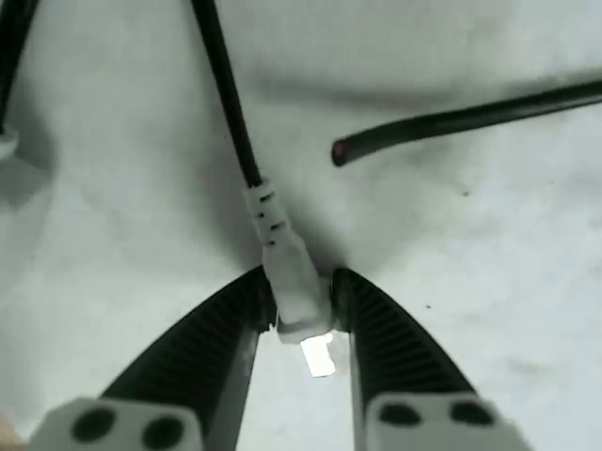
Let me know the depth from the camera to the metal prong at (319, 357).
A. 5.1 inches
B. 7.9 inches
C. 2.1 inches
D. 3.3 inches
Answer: A
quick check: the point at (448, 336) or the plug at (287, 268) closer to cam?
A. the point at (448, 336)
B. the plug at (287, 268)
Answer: B
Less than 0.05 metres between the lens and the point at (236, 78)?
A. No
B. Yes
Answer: A
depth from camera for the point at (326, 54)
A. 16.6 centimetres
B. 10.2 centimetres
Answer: B
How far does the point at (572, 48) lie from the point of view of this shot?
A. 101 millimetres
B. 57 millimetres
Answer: A
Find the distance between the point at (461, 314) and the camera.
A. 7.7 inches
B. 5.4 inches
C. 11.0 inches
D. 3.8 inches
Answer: B
